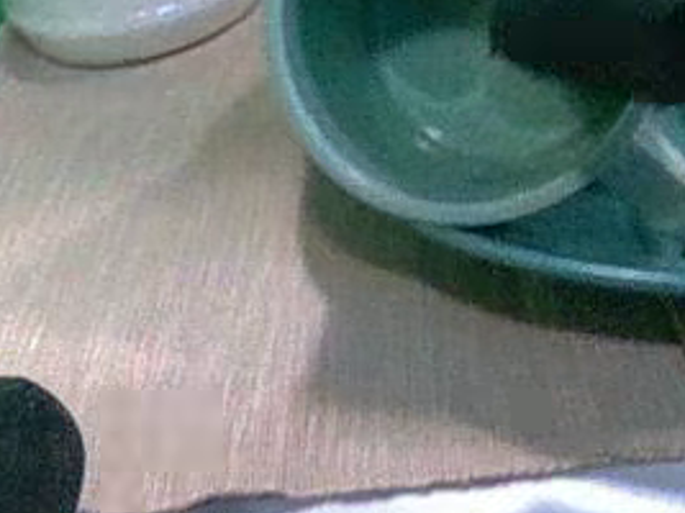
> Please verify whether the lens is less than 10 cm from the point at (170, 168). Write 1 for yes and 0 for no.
0
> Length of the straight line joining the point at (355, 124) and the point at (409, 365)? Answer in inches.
Around 2.2 in, point to point.
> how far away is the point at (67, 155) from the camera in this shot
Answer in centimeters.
I'd say 34.2 cm.
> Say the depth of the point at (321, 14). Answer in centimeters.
Somewhere near 23.7 cm.
